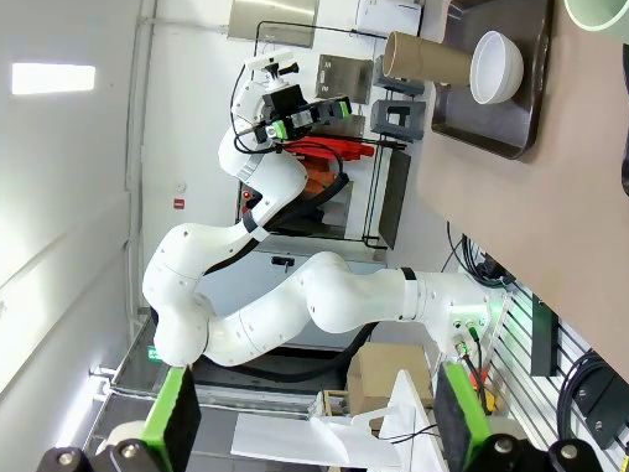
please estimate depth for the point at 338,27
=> ~421.6 cm
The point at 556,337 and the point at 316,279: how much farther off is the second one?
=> ~19.3 cm
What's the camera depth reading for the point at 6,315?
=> ~222.7 cm
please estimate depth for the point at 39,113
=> ~248.7 cm
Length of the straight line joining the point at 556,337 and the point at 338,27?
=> ~421.3 cm
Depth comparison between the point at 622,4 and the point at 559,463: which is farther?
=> the point at 622,4
